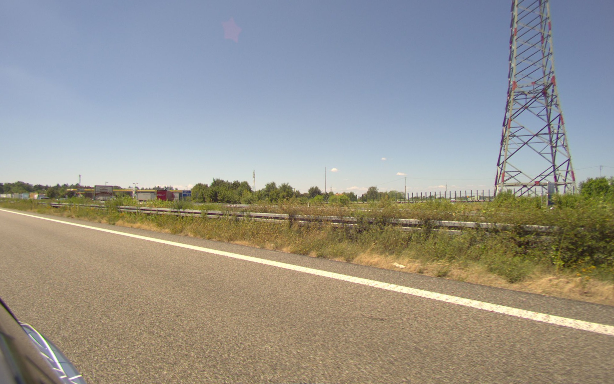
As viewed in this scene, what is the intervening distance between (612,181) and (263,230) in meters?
36.4

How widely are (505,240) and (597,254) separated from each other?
1.35m

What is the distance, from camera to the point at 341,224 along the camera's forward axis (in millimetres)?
8960

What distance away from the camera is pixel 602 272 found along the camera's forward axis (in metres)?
5.20

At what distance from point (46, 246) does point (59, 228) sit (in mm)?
6871

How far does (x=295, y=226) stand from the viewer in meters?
9.92

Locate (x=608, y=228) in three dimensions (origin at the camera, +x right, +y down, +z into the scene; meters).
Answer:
(5.17, 0.61, 5.39)

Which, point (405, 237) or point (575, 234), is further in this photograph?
point (405, 237)

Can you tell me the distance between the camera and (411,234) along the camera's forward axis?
7587mm

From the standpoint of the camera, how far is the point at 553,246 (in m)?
6.03

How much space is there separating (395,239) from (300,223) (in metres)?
3.24

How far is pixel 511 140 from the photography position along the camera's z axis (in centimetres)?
4831

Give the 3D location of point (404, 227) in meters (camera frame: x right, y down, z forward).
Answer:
(2.36, 0.82, 7.34)

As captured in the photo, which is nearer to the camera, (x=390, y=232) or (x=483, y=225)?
(x=483, y=225)

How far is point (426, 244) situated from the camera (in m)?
6.93

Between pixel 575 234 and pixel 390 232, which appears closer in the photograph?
pixel 575 234

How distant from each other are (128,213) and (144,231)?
781cm

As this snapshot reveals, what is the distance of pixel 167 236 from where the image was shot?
11.5m

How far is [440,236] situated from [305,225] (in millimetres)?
3929

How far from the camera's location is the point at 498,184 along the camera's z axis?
55620 mm

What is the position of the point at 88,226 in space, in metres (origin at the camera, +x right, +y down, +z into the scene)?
(-10.37, 1.69, 15.49)

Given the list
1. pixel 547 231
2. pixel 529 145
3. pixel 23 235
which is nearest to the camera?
pixel 547 231

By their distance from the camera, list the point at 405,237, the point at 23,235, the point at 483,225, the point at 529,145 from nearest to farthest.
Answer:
the point at 483,225
the point at 405,237
the point at 23,235
the point at 529,145
